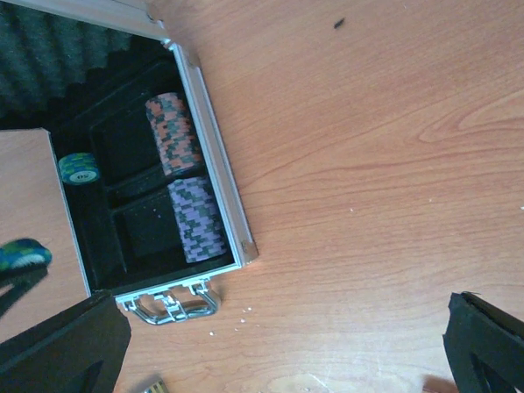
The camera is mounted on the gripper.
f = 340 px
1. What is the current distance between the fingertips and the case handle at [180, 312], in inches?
10.8 inches
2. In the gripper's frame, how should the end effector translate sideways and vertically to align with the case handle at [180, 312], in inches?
left: 4.1 inches, down: 7.2 inches
